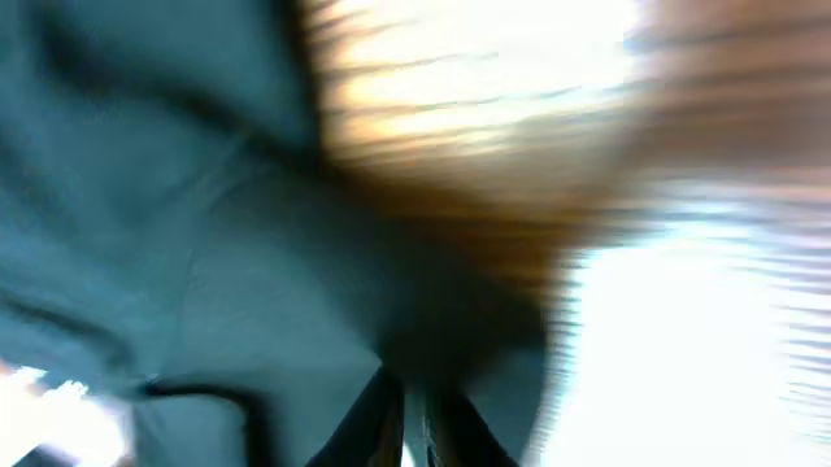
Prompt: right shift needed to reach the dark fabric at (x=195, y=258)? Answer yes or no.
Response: no

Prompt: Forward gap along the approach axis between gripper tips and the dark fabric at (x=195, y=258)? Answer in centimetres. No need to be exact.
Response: 5 cm

